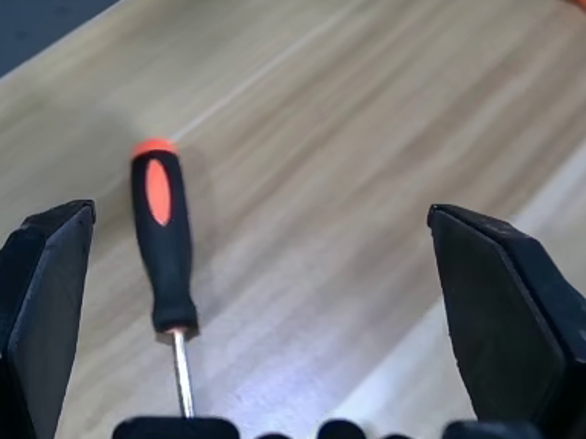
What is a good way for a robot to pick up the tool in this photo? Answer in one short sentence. Close the gripper firmly around the thick handle rather than the thin metal shaft.
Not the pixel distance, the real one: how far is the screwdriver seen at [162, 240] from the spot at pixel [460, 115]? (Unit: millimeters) ~154 mm
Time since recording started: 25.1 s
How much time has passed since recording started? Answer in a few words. 25.1 seconds
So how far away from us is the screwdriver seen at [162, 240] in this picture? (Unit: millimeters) ~241 mm
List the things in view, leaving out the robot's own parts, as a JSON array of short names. ["screwdriver", "wood-grain surface", "orange object at the top right corner", "dark area at the top left corner"]
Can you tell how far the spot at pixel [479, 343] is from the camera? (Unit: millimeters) ~106 mm
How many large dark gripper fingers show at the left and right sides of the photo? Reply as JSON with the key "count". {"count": 2}
